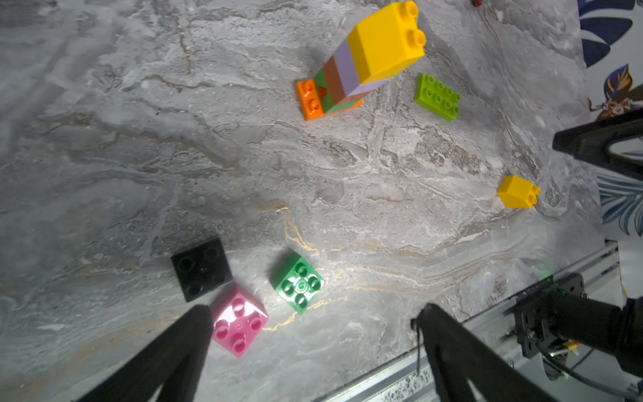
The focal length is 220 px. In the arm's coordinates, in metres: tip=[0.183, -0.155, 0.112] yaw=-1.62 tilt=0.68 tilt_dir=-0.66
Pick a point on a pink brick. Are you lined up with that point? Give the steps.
Pink brick: at (239, 316)
Where the gripper would land, going straight down: (264, 262)
Gap right in the picture ≈ -0.022 m
Gap up in the picture ≈ -0.029 m
Picture right, in the arm's axes = (cos(yaw), sin(yaw)) = (cos(-1.62), sin(-1.62)) = (-0.049, -0.999)
Picture up, in the arm's axes = (-sin(yaw), cos(yaw)) = (0.999, -0.049)
Move = gap right · picture right + gap up · picture up = -0.022 · (-0.049, -0.999) + (-0.029) · (0.999, -0.049) = (-0.028, 0.023) m
Target = tip + move = (0.183, -0.155) + (-0.028, 0.023) = (0.155, -0.132) m
Distance to move = √((-0.028)² + 0.023²) = 0.036 m
Lined up (within 0.02 m)? 0.036 ≥ 0.02, so no
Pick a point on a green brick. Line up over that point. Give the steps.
Green brick: at (436, 96)
Where the gripper would land, going straight down: (264, 262)
Gap right in the picture ≈ 0.192 m
Gap up in the picture ≈ 0.164 m
Picture right, in the arm's axes = (cos(yaw), sin(yaw)) = (cos(-1.62), sin(-1.62)) = (-0.049, -0.999)
Picture up, in the arm's axes = (-sin(yaw), cos(yaw)) = (0.999, -0.049)
Move = gap right · picture right + gap up · picture up = 0.192 · (-0.049, -0.999) + 0.164 · (0.999, -0.049) = (0.154, -0.200) m
Target = tip + move = (0.183, -0.155) + (0.154, -0.200) = (0.337, -0.355) m
Distance to move = √(0.154² + (-0.200)²) = 0.252 m
Lined up to begin with (within 0.02 m)? 0.252 ≥ 0.02, so no
